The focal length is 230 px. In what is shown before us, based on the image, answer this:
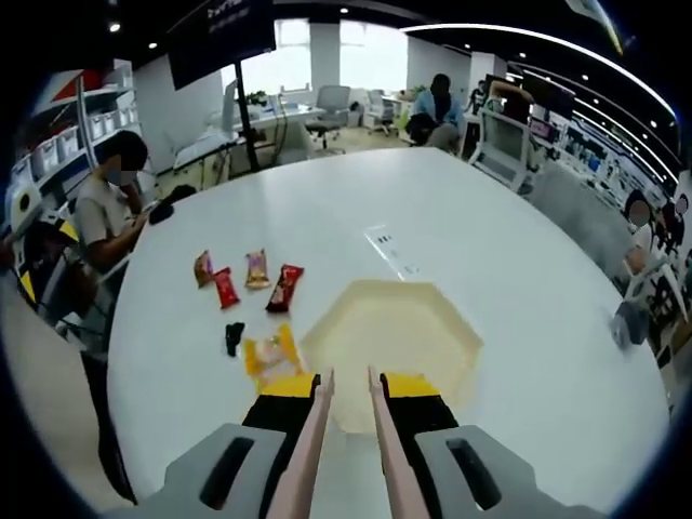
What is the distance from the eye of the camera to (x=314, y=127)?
2273 mm

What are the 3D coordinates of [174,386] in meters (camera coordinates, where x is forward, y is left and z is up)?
(0.214, 0.242, -0.163)

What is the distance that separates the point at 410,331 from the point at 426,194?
0.406m

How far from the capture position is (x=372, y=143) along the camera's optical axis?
3.307m

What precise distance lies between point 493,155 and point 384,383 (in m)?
1.866

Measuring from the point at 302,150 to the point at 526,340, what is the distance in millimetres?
2710

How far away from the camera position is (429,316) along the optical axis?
29.8 cm

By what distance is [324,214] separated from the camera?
1.572ft

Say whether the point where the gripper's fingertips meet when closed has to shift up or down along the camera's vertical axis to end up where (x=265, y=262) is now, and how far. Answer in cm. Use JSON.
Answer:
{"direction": "up", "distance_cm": 6.5}

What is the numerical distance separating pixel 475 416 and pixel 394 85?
5586mm

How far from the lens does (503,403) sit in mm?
207

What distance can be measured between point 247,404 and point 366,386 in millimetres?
144

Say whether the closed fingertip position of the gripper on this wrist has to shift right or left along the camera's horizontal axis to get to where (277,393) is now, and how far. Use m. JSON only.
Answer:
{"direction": "left", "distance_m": 0.041}

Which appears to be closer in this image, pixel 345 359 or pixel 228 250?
pixel 345 359

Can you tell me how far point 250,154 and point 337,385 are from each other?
3.218ft

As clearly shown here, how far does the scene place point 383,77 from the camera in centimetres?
361.5

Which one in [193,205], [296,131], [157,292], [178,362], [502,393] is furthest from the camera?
[296,131]

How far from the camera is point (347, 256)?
38.9 cm

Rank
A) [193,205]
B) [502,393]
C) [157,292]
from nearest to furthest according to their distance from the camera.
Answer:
[502,393] → [157,292] → [193,205]

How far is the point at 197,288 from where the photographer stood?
1.102 feet

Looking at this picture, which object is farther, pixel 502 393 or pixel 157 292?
pixel 157 292

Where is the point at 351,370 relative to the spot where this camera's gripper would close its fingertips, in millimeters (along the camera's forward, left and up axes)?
(123, 9, -65)

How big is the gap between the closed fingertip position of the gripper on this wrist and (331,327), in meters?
0.161

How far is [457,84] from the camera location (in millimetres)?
3841

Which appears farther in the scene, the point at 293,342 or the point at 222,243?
the point at 222,243

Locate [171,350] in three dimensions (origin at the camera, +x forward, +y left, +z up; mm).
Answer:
(251, 270, -125)

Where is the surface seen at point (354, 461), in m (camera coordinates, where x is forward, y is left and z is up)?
(0.178, -0.004, -0.204)
